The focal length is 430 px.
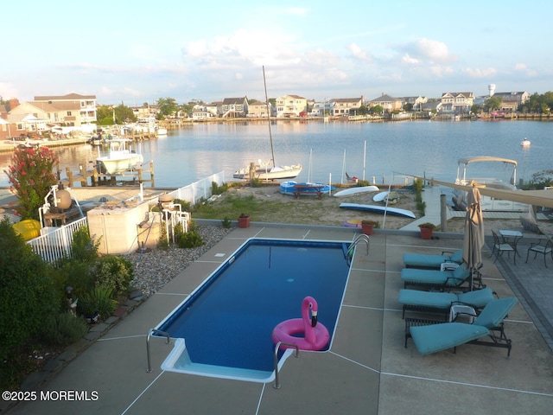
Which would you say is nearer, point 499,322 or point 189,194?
point 499,322

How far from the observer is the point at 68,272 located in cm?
816

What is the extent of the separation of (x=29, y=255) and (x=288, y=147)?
203 ft

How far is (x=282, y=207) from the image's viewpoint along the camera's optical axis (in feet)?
61.9

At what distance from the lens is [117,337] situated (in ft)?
23.7

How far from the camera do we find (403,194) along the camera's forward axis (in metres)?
21.9

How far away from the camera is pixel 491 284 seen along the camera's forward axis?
909 centimetres

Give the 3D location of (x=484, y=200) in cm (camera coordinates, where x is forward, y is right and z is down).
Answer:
(1775, 857, -30)

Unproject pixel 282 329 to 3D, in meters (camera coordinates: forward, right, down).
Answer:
(7.73, 0.12, 2.20)

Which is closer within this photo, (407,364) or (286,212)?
(407,364)

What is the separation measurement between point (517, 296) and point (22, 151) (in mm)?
15269

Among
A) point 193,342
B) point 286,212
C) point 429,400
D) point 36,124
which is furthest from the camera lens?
point 36,124

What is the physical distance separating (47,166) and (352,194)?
1352 centimetres

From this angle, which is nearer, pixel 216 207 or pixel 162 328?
pixel 162 328

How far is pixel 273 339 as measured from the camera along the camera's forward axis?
25.0 feet

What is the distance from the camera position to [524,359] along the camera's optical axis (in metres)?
6.25

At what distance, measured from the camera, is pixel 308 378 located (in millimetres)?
5906

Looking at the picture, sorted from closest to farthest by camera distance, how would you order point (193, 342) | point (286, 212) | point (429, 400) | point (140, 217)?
point (429, 400), point (193, 342), point (140, 217), point (286, 212)

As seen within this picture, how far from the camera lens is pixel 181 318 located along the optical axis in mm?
8406

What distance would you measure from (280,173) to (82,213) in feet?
66.4

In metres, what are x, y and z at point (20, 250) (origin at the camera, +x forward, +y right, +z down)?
(5.50, -3.28, 0.55)

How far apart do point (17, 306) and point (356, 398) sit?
13.9 feet

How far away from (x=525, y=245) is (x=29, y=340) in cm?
1181
